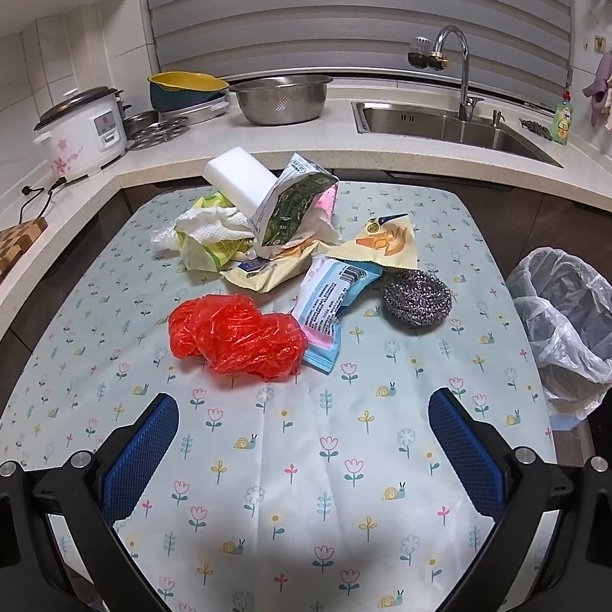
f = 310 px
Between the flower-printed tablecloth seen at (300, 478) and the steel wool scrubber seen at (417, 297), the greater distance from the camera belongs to the steel wool scrubber.
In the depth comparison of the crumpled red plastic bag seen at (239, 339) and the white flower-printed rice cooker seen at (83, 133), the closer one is the crumpled red plastic bag.
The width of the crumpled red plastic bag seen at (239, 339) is 7.1 centimeters.
